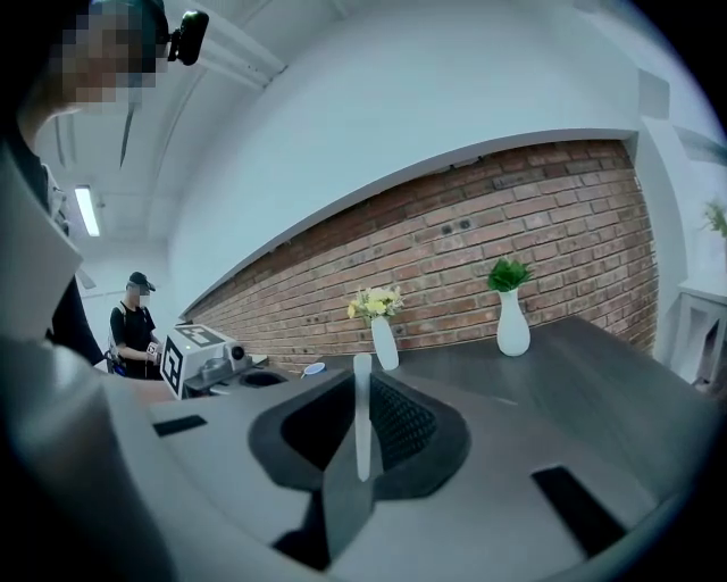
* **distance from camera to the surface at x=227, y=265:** 104 cm
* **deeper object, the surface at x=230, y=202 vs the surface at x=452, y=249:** The surface at x=230, y=202
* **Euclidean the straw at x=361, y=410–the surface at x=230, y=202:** 144 cm
